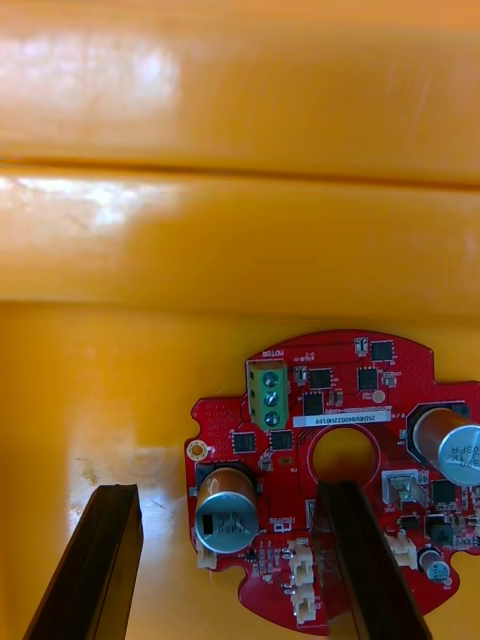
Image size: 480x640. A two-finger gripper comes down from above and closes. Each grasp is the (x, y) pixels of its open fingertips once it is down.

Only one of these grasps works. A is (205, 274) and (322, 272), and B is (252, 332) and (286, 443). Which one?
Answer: B

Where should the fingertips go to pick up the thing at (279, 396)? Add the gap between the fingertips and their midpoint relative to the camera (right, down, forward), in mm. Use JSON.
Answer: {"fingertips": [[208, 390], [323, 388]], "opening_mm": 32, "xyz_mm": [10, 22, 109]}

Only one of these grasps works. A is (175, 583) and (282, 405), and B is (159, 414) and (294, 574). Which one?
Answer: B

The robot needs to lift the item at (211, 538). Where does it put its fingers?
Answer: [[160, 495], [296, 497]]

